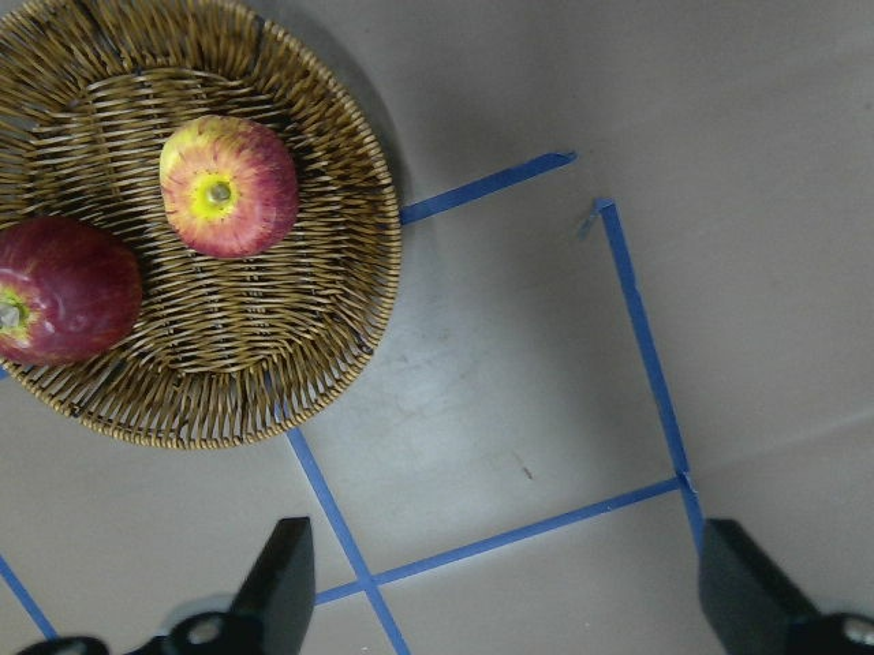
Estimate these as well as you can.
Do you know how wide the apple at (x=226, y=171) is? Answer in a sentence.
A gripper closing on the apple at (x=226, y=171) needs an opening of about 0.066 m.
